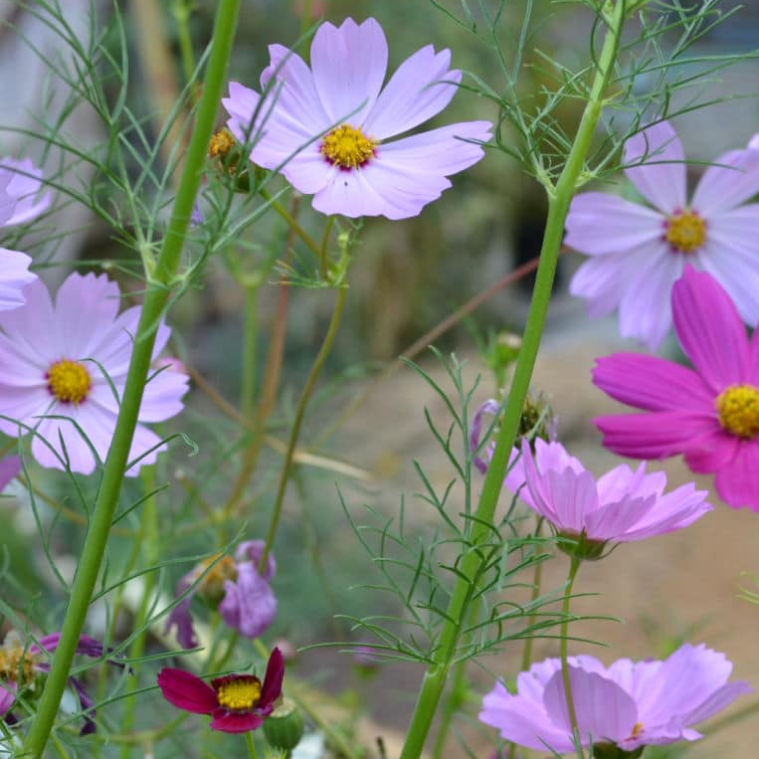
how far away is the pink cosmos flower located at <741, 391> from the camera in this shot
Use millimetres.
It's about 593 mm away.
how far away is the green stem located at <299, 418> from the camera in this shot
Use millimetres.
It's about 571 mm away.
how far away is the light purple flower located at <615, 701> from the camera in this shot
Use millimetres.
It's about 534 mm away.
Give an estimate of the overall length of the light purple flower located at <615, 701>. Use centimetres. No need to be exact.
My estimate is 7 cm.
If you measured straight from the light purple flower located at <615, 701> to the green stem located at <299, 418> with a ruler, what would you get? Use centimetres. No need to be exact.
The distance is about 11 cm.
